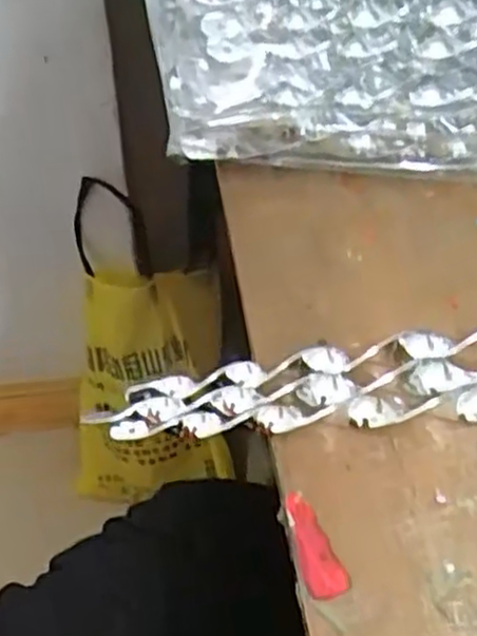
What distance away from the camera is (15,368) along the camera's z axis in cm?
109.5

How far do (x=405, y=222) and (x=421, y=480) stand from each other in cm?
16.6

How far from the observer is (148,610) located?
0.48 m

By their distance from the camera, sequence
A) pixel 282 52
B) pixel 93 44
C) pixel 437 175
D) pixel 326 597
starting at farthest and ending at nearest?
pixel 93 44
pixel 437 175
pixel 282 52
pixel 326 597

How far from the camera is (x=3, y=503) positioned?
4.788ft

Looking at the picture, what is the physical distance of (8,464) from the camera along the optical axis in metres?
1.43

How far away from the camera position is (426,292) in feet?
1.37

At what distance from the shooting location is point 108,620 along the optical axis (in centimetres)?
48.3

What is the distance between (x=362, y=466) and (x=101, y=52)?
0.47 meters

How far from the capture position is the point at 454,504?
33.5 centimetres

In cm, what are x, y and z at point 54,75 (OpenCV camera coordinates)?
(-16.1, -21.2, 71.3)

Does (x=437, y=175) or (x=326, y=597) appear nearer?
(x=326, y=597)

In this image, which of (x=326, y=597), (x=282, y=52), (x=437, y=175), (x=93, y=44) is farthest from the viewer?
(x=93, y=44)

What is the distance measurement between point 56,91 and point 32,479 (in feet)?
2.95

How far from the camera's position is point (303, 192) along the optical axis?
0.45 m

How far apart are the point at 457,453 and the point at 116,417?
0.16m

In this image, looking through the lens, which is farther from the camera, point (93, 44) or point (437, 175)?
point (93, 44)

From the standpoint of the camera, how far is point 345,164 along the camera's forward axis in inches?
17.79

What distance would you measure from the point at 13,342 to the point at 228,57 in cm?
75.9

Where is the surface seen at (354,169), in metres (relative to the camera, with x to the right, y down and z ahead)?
(0.069, -0.086, 0.454)

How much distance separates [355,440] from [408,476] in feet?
0.10

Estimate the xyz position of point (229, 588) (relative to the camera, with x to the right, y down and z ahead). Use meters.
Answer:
(-0.006, 0.177, 0.492)
